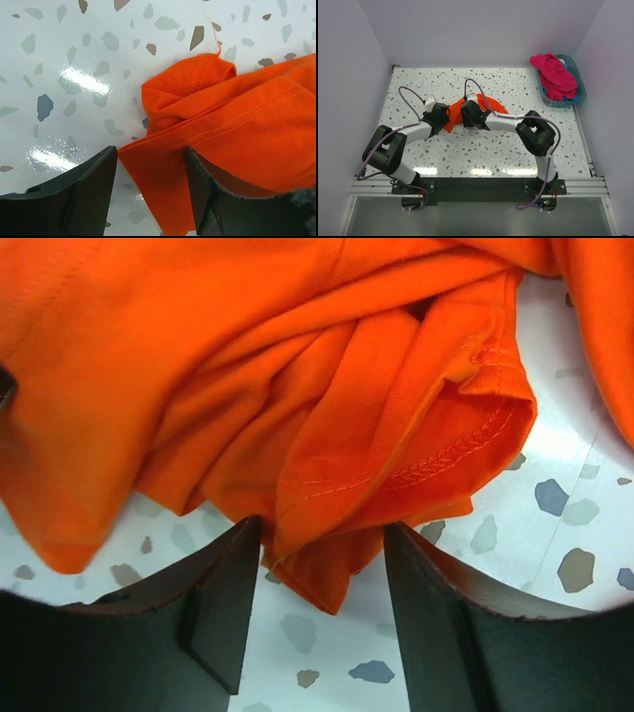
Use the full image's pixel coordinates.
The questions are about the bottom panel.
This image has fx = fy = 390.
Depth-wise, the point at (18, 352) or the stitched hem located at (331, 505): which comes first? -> The stitched hem located at (331, 505) is closer.
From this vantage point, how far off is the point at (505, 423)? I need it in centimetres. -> Around 11.8 centimetres.
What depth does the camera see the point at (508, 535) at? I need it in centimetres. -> Close to 15.9 centimetres.
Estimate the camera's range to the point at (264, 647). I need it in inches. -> I'd say 7.0 inches.
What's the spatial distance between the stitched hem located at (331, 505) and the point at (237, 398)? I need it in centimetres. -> Estimated: 4.3 centimetres.
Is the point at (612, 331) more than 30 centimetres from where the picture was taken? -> no
